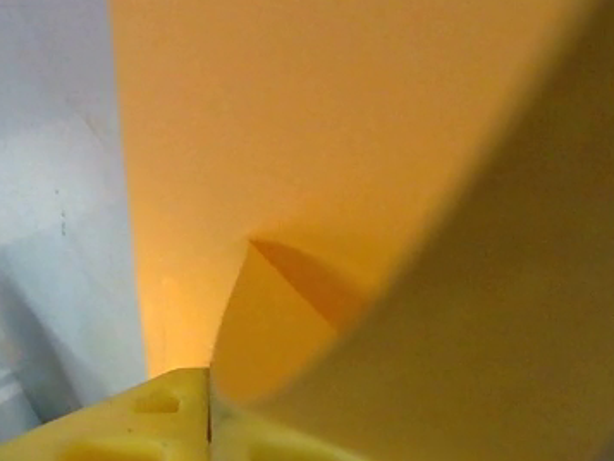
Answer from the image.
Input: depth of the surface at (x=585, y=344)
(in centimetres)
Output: 5
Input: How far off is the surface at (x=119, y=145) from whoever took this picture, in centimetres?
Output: 10
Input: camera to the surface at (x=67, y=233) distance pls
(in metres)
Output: 0.13
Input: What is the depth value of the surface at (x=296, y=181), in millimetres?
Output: 70
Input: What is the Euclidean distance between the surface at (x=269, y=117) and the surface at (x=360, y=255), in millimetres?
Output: 17
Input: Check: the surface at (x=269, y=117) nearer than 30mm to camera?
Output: No.
